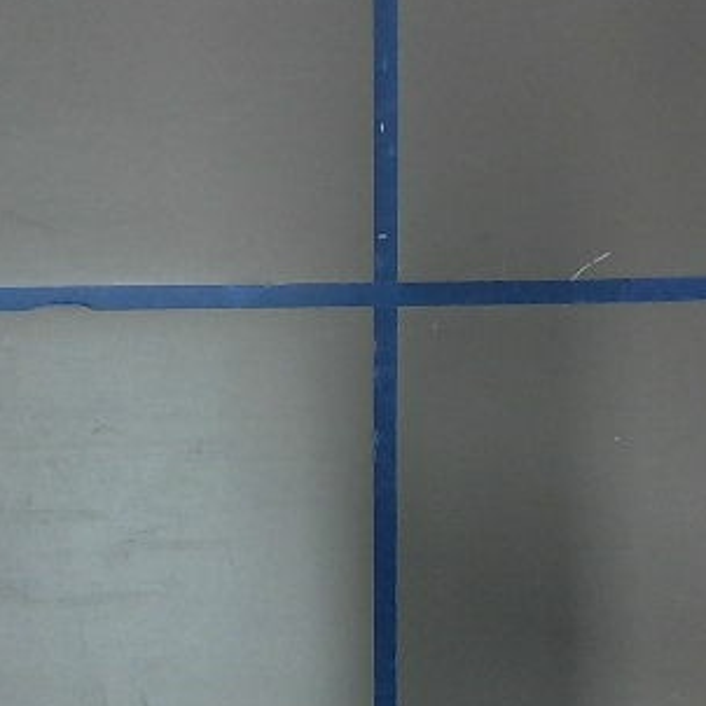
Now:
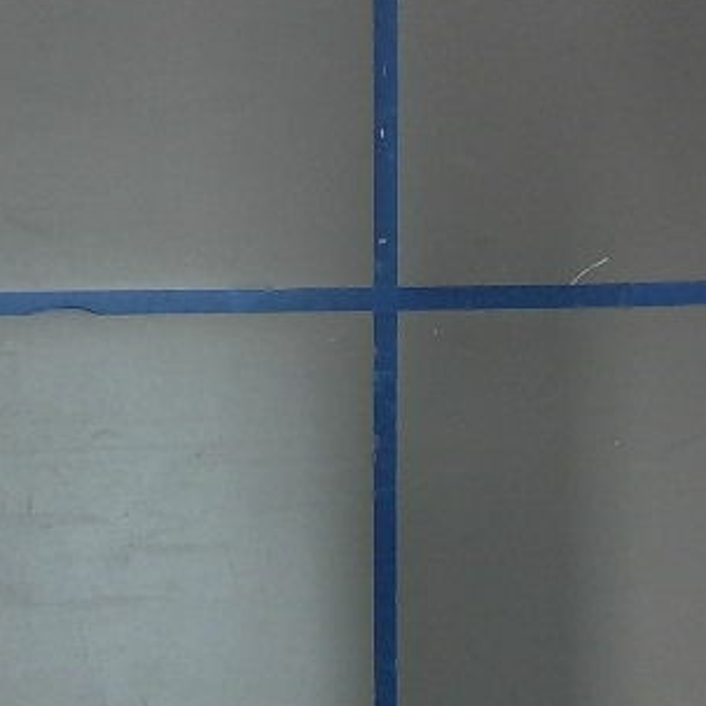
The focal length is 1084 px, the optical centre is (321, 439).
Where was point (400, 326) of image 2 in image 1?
[400, 321]
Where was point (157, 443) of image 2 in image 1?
[157, 438]
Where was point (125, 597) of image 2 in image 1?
[124, 593]
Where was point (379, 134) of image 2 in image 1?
[379, 129]
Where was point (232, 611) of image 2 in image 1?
[232, 607]
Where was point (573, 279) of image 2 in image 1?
[574, 274]
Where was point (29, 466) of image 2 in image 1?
[28, 462]
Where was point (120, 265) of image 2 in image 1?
[119, 260]
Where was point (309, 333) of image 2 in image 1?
[309, 328]
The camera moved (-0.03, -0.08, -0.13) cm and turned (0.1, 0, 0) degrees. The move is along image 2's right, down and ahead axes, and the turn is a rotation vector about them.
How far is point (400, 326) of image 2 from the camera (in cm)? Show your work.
Match in image 1: (400, 321)
Lens distortion: small
Without the rotation = (400, 321) rotated by (-0.1, 0, 0) degrees = (400, 323)
Disparity in y = 323 - 326 = -3 px, too small to triangulate
Depth by eye: about 45.2 cm
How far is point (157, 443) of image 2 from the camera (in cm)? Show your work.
Match in image 1: (157, 438)
Lens distortion: small
Without the rotation = (157, 438) rotated by (-0.1, 0, 0) degrees = (157, 440)
Disparity in y = 440 - 443 = -3 px, too small to triangulate
Depth by eye: about 45.8 cm
